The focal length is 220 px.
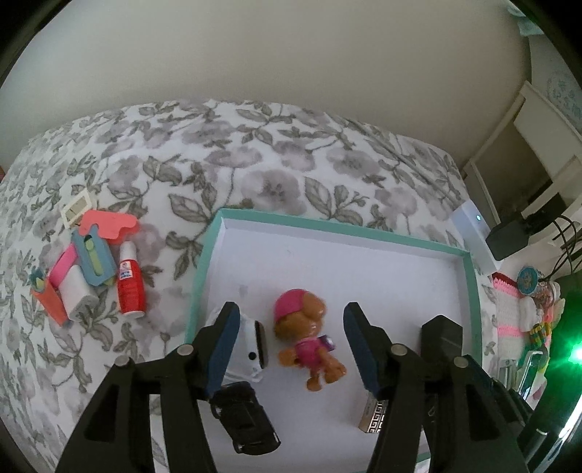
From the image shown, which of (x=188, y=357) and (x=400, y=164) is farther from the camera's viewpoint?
(x=400, y=164)

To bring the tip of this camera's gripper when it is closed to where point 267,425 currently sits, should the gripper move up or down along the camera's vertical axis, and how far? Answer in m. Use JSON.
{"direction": "down", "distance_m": 0.091}

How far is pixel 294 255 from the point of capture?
209 mm

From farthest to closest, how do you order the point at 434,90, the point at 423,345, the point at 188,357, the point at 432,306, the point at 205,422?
the point at 434,90
the point at 432,306
the point at 423,345
the point at 205,422
the point at 188,357

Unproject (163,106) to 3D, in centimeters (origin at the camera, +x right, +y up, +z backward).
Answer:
(-23.3, 26.5, -30.1)

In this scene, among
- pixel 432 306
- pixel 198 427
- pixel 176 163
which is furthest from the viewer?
pixel 176 163

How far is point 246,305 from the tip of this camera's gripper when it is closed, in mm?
67

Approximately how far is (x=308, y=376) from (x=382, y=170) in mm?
274

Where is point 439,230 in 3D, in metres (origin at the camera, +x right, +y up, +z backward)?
(0.206, 0.027, -0.257)

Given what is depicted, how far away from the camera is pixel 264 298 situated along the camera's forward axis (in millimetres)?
190

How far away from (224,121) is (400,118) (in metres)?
0.33

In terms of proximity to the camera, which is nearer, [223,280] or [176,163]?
[223,280]

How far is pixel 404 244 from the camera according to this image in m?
0.21

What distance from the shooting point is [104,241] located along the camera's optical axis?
0.560 feet

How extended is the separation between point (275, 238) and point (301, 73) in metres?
0.31

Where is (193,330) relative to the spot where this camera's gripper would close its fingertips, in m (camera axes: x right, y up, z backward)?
(-0.073, -0.026, -0.021)

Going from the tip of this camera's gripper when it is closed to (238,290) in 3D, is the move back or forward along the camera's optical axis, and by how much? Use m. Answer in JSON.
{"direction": "forward", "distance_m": 0.059}

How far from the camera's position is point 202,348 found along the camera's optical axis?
0.238 feet

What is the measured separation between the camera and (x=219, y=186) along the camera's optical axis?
0.759 ft

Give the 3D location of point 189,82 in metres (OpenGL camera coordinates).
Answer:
(-0.190, 0.319, -0.303)

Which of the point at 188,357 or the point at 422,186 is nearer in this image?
the point at 188,357

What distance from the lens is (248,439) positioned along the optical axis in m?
0.12

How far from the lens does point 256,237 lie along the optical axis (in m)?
0.21

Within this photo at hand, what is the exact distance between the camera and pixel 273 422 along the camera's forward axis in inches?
5.71

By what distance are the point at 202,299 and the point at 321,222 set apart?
122 mm

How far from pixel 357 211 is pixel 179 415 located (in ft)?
0.80

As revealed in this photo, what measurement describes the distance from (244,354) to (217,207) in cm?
15.0
